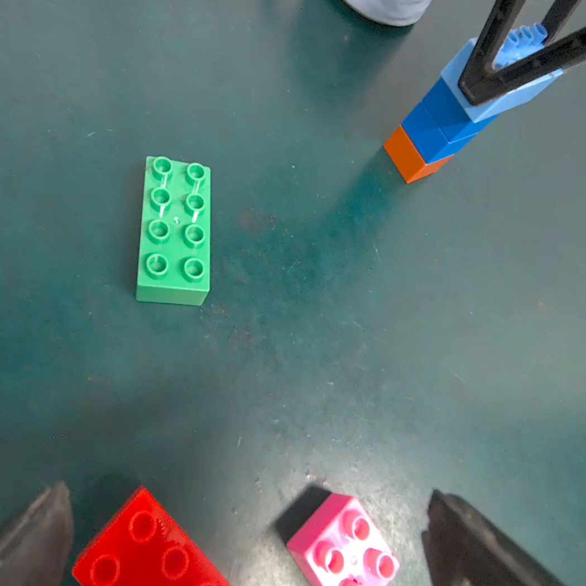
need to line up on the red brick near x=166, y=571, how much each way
Left: 1.1 in; down: 1.7 in.
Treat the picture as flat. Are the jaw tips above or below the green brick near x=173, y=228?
Below.
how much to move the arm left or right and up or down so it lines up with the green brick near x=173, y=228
Left: 1.4 in; up: 1.6 in.
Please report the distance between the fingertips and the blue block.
8.9 in.
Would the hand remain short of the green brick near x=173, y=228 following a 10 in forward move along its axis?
No.
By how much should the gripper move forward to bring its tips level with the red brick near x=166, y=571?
0.5 in.
